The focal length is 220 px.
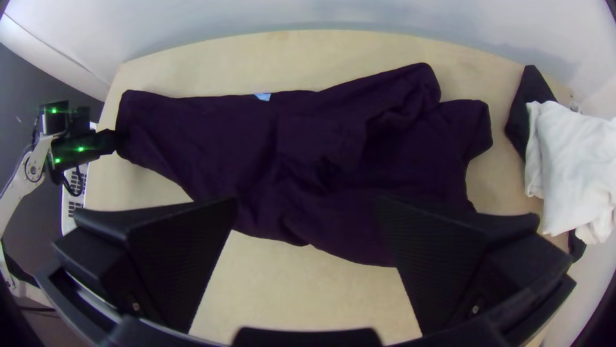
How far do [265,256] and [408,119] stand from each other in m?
0.230

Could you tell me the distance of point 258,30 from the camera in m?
0.379

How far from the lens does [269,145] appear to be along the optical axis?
271 millimetres

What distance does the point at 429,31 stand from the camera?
1.011ft

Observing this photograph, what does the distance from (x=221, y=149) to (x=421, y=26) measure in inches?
15.03

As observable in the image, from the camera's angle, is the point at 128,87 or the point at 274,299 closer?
the point at 274,299

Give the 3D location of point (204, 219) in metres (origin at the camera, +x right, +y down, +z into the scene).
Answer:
(-0.039, 0.027, 0.073)

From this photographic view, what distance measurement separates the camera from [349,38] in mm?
295

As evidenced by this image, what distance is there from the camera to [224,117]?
11.83 inches

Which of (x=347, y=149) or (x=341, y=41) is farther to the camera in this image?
(x=341, y=41)

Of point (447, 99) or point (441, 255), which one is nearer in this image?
point (441, 255)

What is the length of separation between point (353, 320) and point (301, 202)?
0.565 feet

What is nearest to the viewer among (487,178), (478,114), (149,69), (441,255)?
(441,255)

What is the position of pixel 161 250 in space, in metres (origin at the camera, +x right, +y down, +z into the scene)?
(-0.044, 0.031, 0.050)

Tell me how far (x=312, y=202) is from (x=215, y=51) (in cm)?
32.4

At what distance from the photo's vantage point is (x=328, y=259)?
0.233 metres

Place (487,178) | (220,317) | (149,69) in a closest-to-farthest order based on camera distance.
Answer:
(487,178)
(220,317)
(149,69)

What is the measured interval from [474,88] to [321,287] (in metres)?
0.330

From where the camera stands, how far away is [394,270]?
0.696ft

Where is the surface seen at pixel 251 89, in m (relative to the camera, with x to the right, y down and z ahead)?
(-0.085, -0.085, 0.312)

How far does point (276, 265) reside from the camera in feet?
0.801

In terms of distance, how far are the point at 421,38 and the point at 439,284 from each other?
327mm

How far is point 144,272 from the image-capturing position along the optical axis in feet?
0.136
